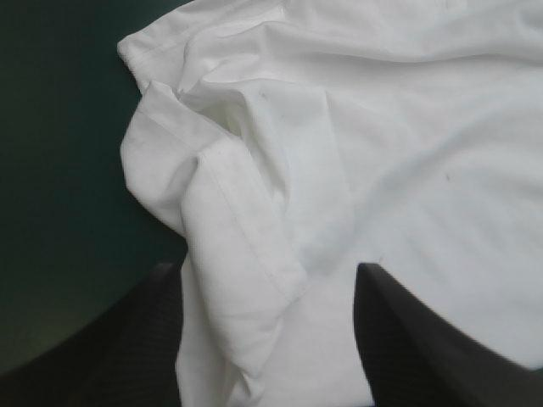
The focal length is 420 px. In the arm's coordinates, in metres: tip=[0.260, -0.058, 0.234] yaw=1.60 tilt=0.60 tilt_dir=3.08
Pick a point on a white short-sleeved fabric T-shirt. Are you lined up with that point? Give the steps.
White short-sleeved fabric T-shirt: at (311, 139)
Spot straight below the gripper: (259, 288)
Offset right in the picture ≈ 0.041 m
Offset up in the picture ≈ 0.102 m
Picture right, in the arm's axes = (cos(yaw), sin(yaw)) = (cos(1.60), sin(1.60)) = (-0.029, 1.000)
Picture up, in the arm's axes = (-sin(yaw), cos(yaw)) = (-1.000, -0.029)
Move = offset right × picture right + offset up × picture up = 0.041 × (-0.029, 1.000) + 0.102 × (-1.000, -0.029) = (-0.103, 0.038) m
Goal = tip + move = (0.260, -0.058) + (-0.103, 0.038) = (0.157, -0.020) m
Distance to move = √((-0.103)² + 0.038²) = 0.110 m
Lined up (within 0.02 m)? 0.110 ≥ 0.02, so no
